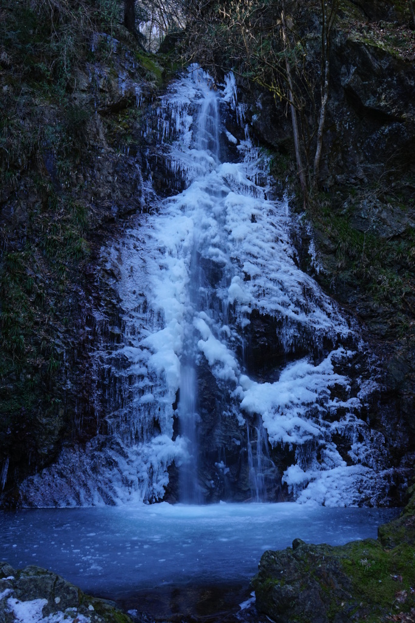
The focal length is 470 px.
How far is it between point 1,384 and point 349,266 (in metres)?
7.13

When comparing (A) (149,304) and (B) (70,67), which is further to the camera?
(B) (70,67)

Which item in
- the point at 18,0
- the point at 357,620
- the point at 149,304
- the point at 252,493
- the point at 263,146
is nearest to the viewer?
the point at 357,620

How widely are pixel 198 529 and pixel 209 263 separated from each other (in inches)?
207

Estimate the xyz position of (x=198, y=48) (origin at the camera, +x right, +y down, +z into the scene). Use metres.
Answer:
(-0.26, -7.32, 12.96)

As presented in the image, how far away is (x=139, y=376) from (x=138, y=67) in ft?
29.9

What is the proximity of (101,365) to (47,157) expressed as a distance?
4759mm

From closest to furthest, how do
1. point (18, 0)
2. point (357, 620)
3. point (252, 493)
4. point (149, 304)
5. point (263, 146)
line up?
point (357, 620) < point (252, 493) < point (149, 304) < point (18, 0) < point (263, 146)

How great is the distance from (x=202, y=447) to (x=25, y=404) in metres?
2.76

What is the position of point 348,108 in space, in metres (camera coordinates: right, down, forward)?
(3.41, -4.90, 11.24)

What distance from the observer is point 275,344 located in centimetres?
827

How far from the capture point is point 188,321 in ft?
27.2

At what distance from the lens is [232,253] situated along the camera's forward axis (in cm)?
939

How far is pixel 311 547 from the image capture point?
348cm

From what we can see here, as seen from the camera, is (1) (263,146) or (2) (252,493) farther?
(1) (263,146)

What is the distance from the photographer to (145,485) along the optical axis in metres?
6.68

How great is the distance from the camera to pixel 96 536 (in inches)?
195

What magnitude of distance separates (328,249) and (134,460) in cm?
614

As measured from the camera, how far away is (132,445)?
7023 millimetres

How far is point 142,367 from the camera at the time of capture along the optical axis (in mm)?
7570

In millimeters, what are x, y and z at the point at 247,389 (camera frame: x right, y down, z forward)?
(669, 1294, 7707)

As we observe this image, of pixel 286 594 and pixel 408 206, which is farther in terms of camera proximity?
pixel 408 206

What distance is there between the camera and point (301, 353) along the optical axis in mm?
8375
